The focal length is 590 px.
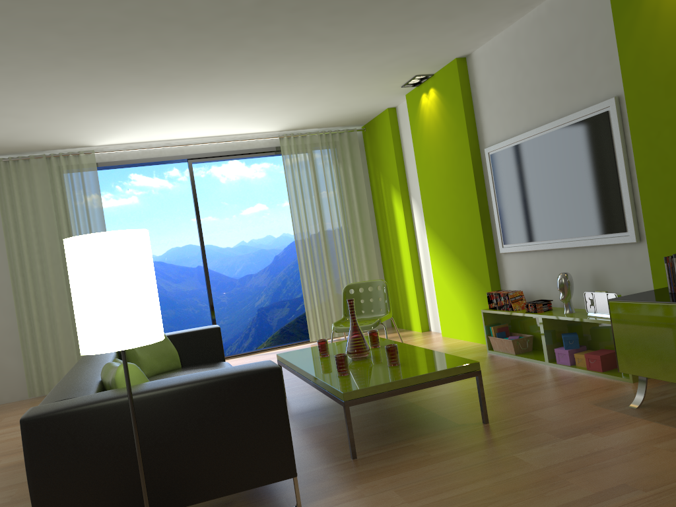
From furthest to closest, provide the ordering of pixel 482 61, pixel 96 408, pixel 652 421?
pixel 482 61 > pixel 652 421 > pixel 96 408

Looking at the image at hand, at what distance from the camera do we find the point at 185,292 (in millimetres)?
12872

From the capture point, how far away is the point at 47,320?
20.7 ft

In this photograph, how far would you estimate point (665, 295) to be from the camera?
3.07 m

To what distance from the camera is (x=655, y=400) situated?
10.5 feet

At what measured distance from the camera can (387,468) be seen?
281 centimetres

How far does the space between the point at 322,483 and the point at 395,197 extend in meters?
4.62

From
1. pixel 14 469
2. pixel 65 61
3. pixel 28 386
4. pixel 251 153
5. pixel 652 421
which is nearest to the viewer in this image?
pixel 652 421

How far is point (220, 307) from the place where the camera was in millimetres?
13084

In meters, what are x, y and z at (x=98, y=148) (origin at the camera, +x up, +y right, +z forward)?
(1.19, -2.72, 6.64)

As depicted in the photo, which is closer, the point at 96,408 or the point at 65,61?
the point at 96,408

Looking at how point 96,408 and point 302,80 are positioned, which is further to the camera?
point 302,80

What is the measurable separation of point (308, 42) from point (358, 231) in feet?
11.1

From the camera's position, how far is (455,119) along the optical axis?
5417 mm

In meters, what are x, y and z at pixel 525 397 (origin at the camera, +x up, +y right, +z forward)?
(-0.89, 1.16, 3.63)

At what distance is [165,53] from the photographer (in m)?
4.13

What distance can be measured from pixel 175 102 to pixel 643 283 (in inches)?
161

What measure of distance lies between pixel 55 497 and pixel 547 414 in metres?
2.46

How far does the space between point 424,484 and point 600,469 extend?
73 centimetres

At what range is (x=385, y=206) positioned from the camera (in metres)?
7.28

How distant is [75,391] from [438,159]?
4.20 meters

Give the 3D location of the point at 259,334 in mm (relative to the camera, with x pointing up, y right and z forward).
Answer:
(-1830, -1770, 13250)

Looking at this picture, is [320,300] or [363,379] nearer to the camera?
[363,379]
